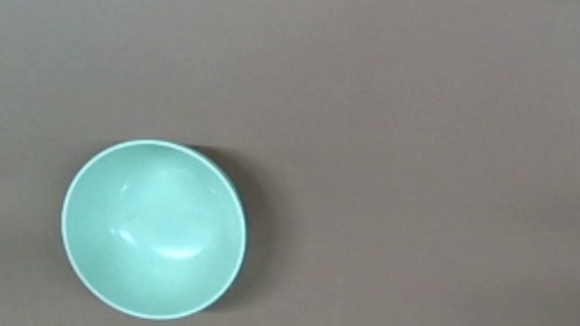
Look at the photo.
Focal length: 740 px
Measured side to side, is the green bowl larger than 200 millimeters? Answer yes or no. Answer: No.
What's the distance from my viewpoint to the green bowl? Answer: About 586 millimeters.
